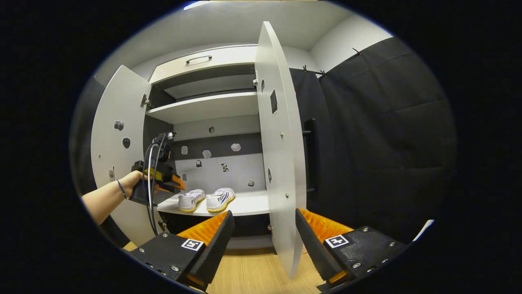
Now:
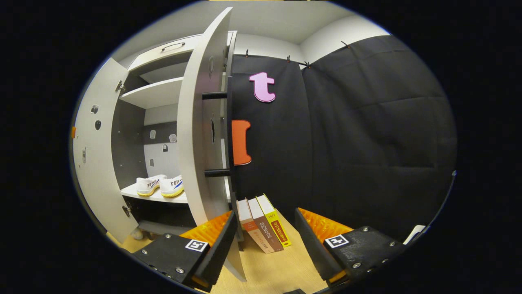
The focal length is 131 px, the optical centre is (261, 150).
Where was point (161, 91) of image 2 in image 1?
[194, 108]
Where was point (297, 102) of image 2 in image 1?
[319, 113]
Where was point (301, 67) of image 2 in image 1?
[317, 76]
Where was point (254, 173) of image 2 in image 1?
hidden
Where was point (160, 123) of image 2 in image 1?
[191, 139]
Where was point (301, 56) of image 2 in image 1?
[314, 64]
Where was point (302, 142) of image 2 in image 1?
[326, 151]
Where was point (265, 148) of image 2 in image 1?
hidden
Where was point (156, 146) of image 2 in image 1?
[189, 162]
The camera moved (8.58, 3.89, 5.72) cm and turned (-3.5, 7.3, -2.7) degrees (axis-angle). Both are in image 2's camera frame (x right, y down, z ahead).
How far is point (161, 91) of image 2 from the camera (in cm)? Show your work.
Same point in image 1: (194, 108)
Lens distortion: too large to triangulate
Estimated depth ≈ 38.4 cm
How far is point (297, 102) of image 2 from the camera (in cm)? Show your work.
Same point in image 1: (319, 113)
Lens distortion: too large to triangulate
Estimated depth ≈ 98.0 cm
